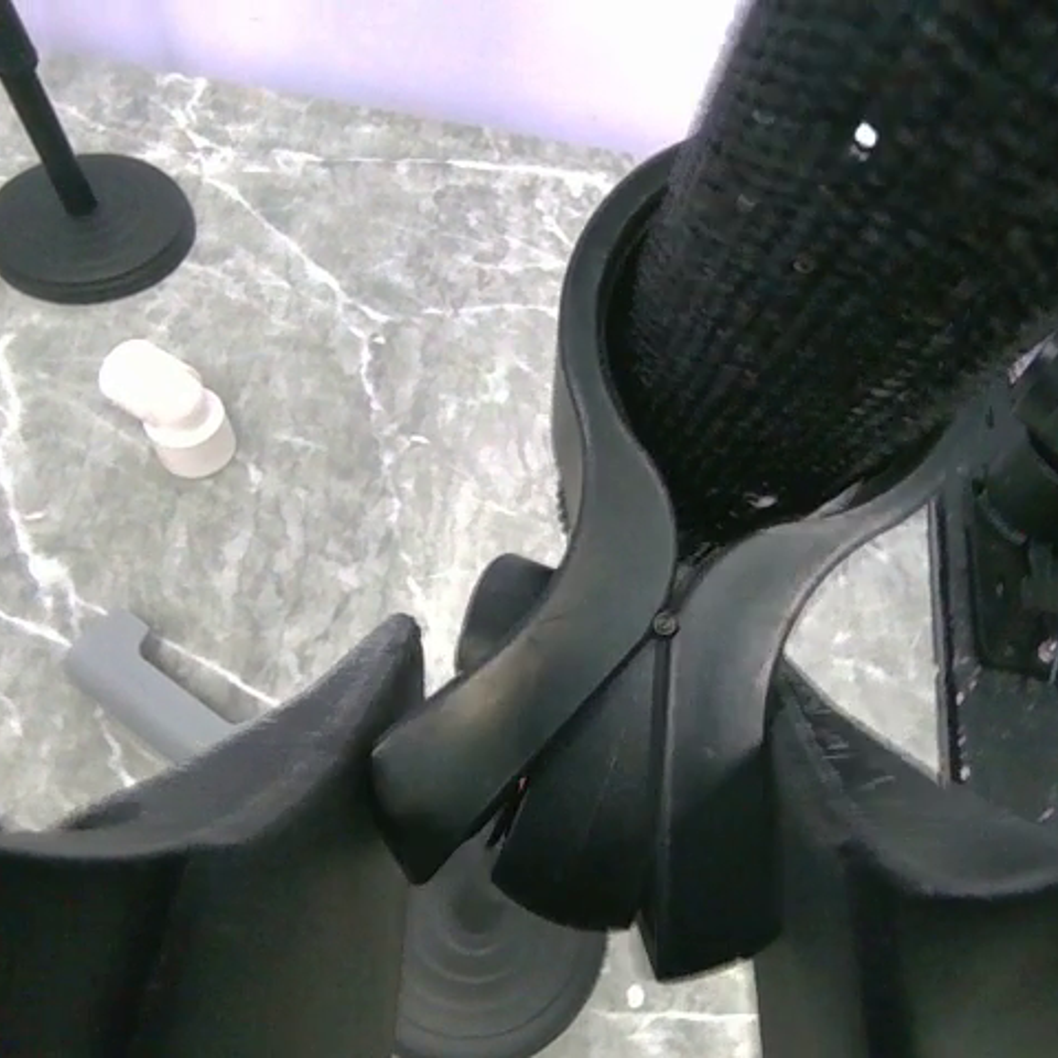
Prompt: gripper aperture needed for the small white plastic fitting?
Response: approximately 0.035 meters

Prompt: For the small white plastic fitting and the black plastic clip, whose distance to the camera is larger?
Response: the small white plastic fitting

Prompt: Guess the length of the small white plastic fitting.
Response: approximately 0.073 meters

